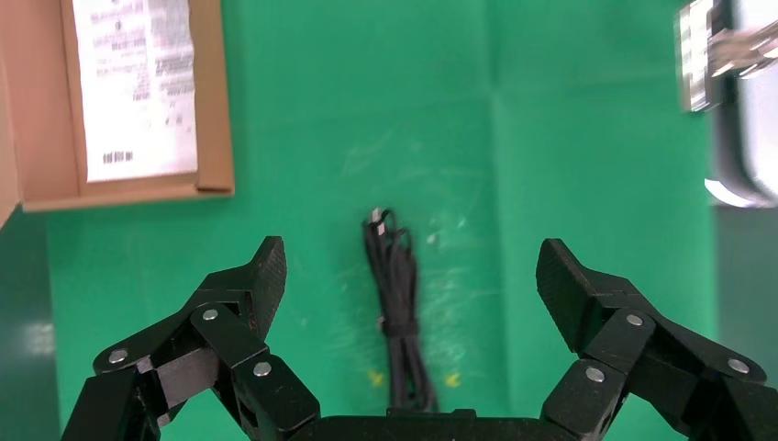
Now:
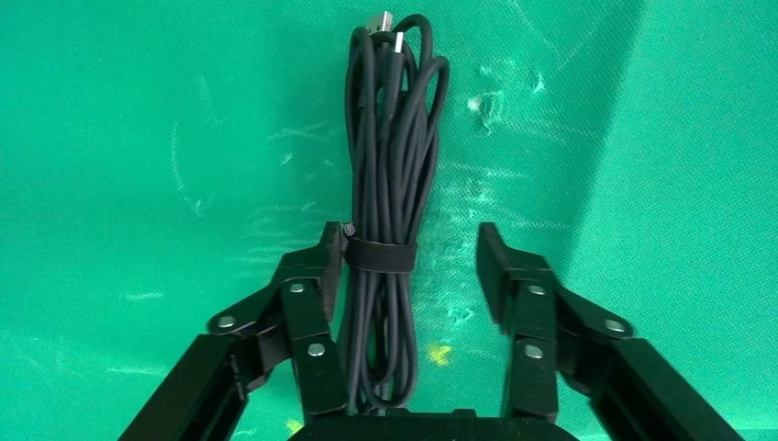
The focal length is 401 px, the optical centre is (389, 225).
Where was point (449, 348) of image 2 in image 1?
[457, 375]
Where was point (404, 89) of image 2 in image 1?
[389, 244]
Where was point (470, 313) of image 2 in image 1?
[463, 350]
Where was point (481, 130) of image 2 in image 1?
[438, 251]
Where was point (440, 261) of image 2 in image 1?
[436, 324]
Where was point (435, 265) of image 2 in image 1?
[434, 327]
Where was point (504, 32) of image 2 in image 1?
[435, 201]
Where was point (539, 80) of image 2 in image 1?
[460, 219]
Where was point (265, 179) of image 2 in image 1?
[335, 300]
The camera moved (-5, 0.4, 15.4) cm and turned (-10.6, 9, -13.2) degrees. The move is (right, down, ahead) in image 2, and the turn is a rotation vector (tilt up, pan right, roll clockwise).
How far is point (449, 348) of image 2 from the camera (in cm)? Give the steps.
Same point in image 1: (457, 375)
Lens distortion: small
With the camera's turn undone = (457, 375) rotated by (10.6, -9, 13.2) degrees = (366, 298)
Shift in x = 366 − 449 = -83 px
Pixels from centre = 366 − 389 = -23 px
Depth = (focal length × move right − pixels from centre × move ahead) / shift = (401 × (-5) − (-23) × 15.4) / (-83) = (-2005 − (-354.2)) / (-83) = -1650.8 / (-83) = 19.9 cm
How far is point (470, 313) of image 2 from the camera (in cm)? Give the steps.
Same point in image 1: (463, 350)
Lens distortion: small
With the camera's turn undone = (463, 350) rotated by (10.6, -9, 13.2) degrees = (377, 277)
Shift in x = 377 − 470 = -93 px
Pixels from centre = 377 − 389 = -12 px
Depth = (focal length × move right − pixels from centre × move ahead) / shift = (401 × (-5) − (-12) × 15.4) / (-93) = (-2005 − (-184.8)) / (-93) = -1820.2 / (-93) = 19.6 cm
